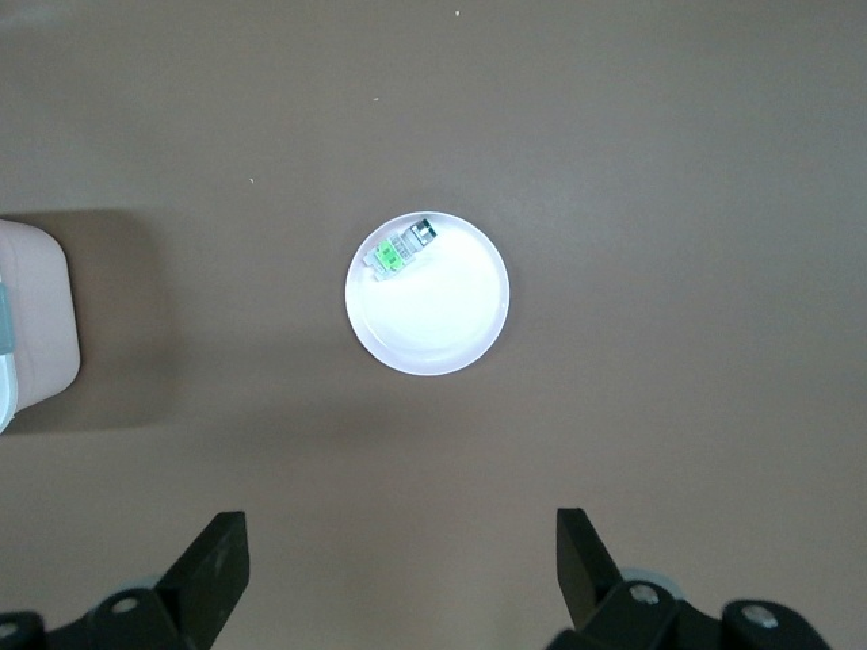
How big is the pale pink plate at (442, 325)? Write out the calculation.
Physical size ≈ 18.7 cm
Opposite edges: (344, 293), (510, 293)
Size in pixels = 510 − 344 = 166 px
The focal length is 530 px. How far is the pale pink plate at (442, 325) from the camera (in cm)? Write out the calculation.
Depth = focal length × physical size ÷ size in pixels = 530 × 18.7 ÷ 166 = 59.7 cm
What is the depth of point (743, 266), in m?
0.602
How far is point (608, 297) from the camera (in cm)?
60.7
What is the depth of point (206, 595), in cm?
12.3
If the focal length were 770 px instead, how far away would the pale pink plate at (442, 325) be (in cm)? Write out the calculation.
Depth = focal length × physical size ÷ size in pixels = 770 × 18.7 ÷ 166 = 86.7 cm
